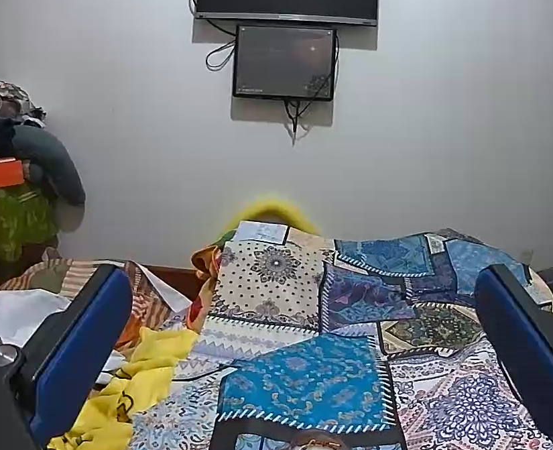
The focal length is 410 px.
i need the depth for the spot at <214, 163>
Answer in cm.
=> 171.7 centimeters
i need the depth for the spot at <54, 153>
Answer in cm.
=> 152.6 centimeters
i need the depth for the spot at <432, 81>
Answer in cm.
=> 157.0 centimeters
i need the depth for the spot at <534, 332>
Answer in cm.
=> 9.8 centimeters
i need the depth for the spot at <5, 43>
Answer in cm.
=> 158.0 centimeters
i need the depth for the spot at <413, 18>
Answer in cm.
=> 149.5 centimeters
